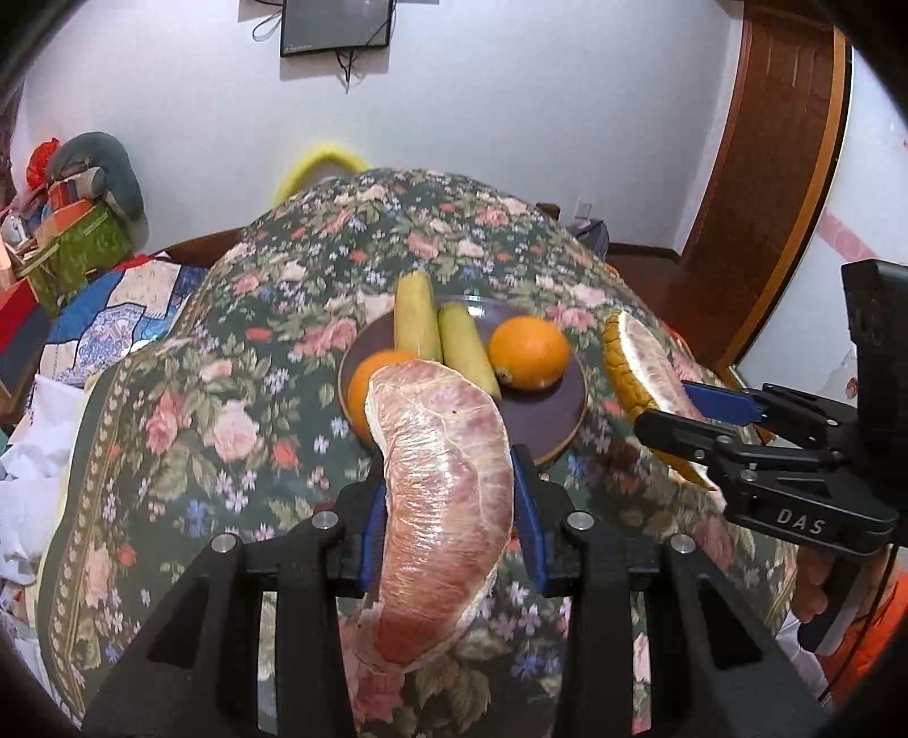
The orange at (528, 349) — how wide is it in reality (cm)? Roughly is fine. 6
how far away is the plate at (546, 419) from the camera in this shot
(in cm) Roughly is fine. 25
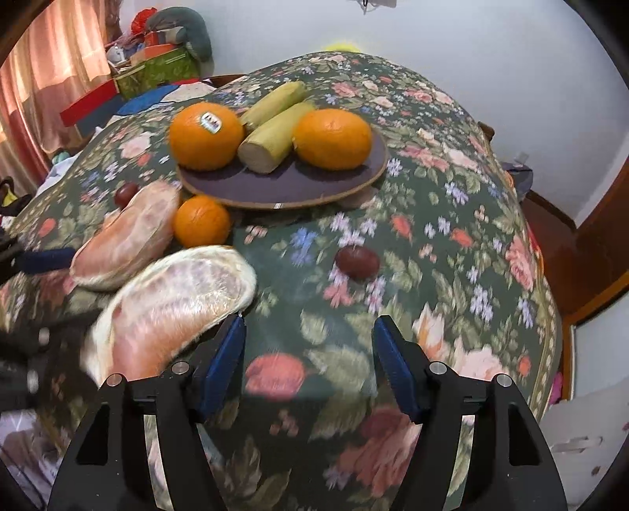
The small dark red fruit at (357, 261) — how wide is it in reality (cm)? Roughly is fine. 3
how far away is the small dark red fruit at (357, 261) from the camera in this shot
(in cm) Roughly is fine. 13
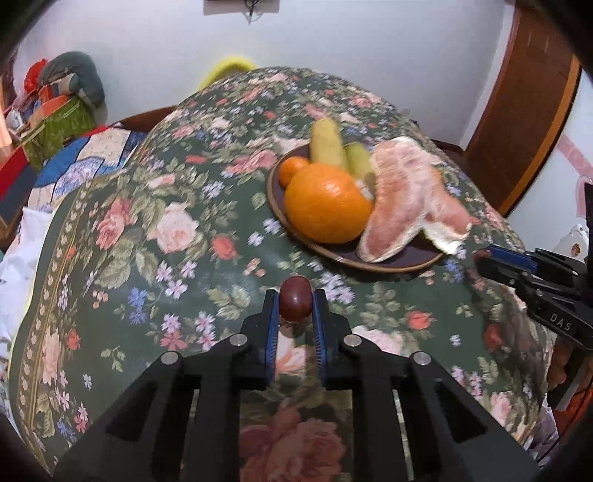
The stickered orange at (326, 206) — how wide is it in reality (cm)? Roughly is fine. 6
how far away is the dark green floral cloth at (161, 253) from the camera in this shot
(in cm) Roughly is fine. 15
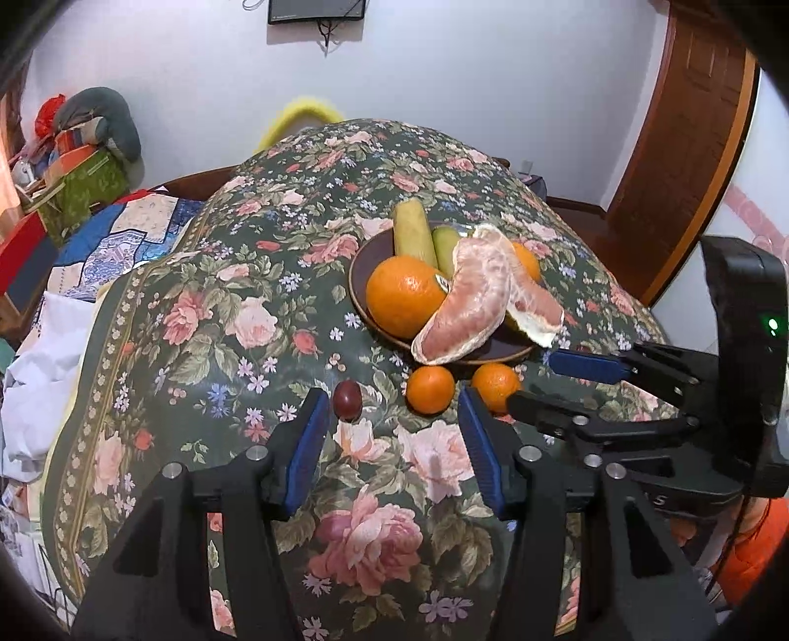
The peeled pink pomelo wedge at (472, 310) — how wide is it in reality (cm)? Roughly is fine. 4
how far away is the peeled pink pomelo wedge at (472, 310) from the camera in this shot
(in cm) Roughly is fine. 20
